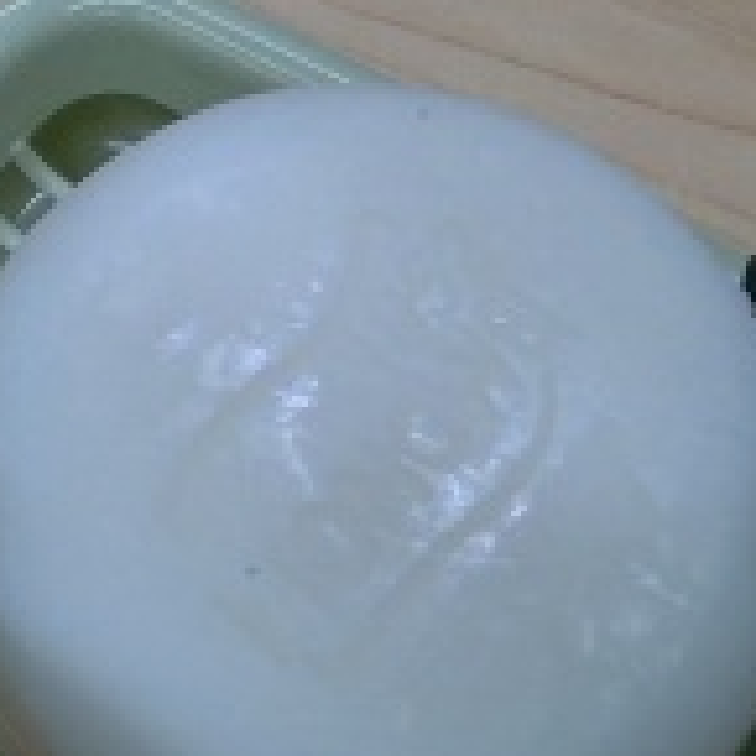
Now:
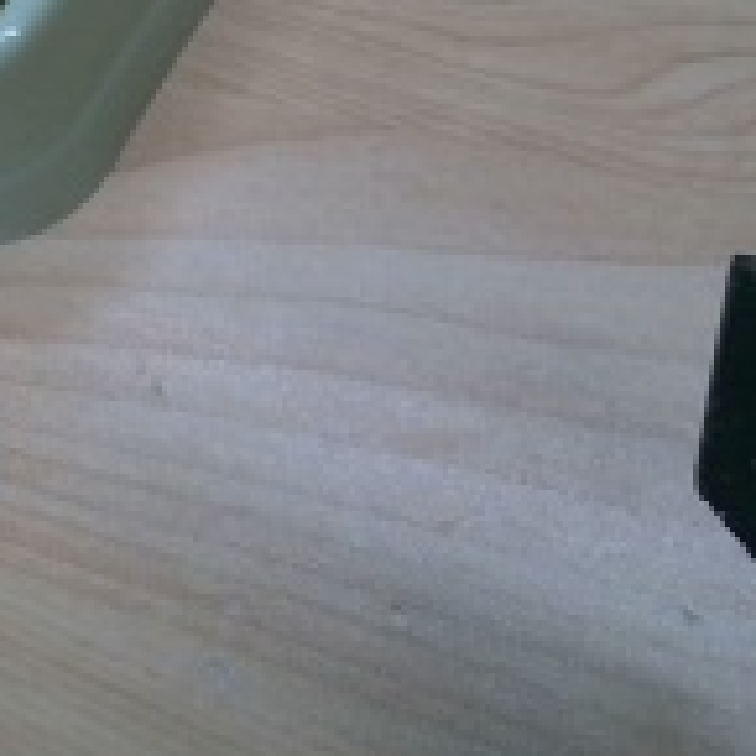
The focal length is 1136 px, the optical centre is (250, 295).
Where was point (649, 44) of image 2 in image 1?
out of view
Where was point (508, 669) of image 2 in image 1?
out of view
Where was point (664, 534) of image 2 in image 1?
out of view
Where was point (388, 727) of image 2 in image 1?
out of view
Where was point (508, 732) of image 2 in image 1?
out of view
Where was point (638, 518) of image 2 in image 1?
out of view
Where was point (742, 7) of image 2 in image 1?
out of view
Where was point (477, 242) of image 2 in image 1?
out of view
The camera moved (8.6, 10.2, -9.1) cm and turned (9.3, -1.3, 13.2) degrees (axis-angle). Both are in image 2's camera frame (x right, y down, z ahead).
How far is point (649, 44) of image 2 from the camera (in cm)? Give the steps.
Match in image 1: out of view, so can't triangulate
Depth by eye ≈ 17.8 cm
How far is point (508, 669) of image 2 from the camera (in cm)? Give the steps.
Match in image 1: out of view, so can't triangulate
Depth by eye ≈ 13.0 cm
